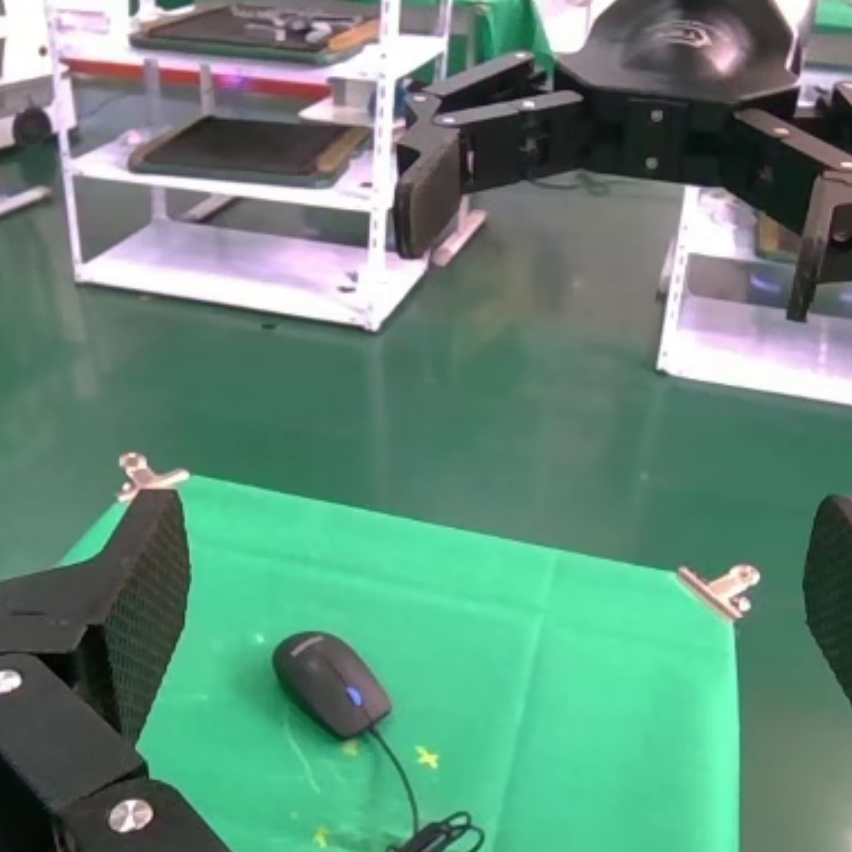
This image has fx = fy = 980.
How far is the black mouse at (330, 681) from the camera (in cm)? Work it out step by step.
True size ≈ 5.5 cm
Endpoints: (303, 709), (357, 655)
Apparent size = √((357 - 303)² + (709 - 655)²) = 76 px
Depth = focal length · true size / apparent size = 980 · 5.5 / 76 = 70.9 cm
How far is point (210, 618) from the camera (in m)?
0.816
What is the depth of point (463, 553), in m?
0.907
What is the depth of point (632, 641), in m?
0.827
